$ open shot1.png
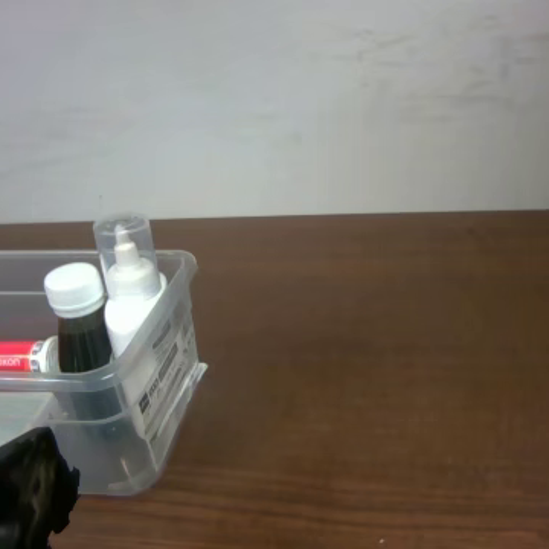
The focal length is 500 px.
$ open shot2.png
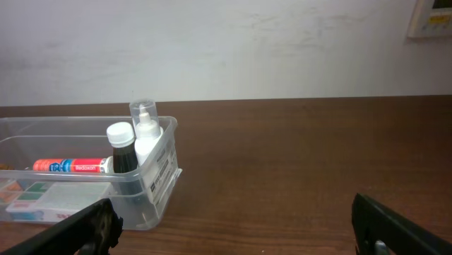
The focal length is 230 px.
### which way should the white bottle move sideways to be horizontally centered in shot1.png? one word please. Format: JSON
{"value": "right"}

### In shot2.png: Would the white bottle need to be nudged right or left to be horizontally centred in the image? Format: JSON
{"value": "right"}

